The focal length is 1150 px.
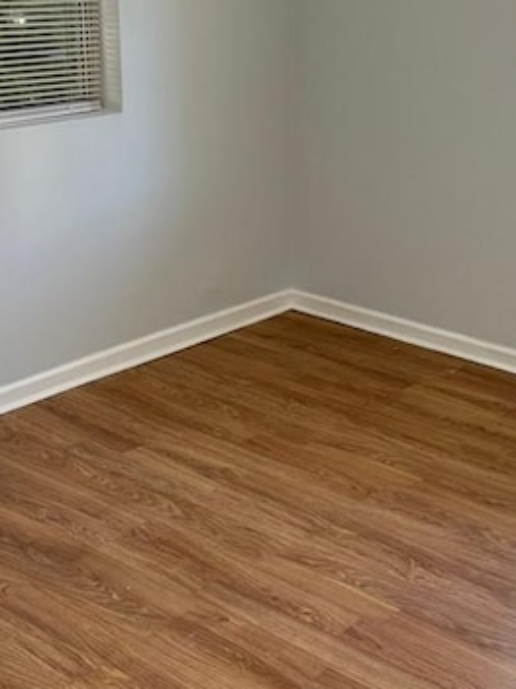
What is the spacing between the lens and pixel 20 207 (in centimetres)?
345

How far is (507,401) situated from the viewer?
3.60m

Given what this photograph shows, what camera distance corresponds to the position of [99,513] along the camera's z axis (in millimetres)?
2986

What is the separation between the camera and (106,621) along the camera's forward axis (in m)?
2.55

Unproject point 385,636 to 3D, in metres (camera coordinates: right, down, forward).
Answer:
(0.27, 0.61, 2.47)

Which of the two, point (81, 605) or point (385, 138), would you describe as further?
point (385, 138)

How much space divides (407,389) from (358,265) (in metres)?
0.66

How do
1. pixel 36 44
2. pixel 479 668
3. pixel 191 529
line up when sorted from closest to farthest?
pixel 479 668 → pixel 191 529 → pixel 36 44

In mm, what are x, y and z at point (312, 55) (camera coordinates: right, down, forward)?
(197, -1039, 4079)

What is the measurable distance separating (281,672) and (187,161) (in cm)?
202

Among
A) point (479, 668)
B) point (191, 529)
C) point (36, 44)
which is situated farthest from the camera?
point (36, 44)

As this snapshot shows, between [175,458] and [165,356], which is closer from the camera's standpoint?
[175,458]

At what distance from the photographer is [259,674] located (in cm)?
236

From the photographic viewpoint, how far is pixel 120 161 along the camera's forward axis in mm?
3688

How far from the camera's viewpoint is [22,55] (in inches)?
135

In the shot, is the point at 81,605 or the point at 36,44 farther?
the point at 36,44

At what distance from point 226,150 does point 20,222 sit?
0.88 meters

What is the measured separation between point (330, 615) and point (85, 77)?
1913 mm

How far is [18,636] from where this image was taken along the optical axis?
8.21 ft

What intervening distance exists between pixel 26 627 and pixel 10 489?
63cm

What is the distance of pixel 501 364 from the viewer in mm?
3847

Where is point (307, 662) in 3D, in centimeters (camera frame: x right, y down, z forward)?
(10, 64, 239)

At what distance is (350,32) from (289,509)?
1.79 m
